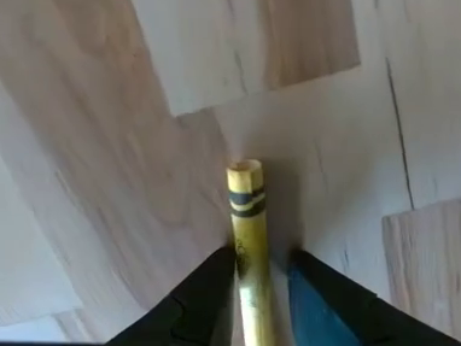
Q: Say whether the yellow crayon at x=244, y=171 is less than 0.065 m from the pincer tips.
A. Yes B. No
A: A
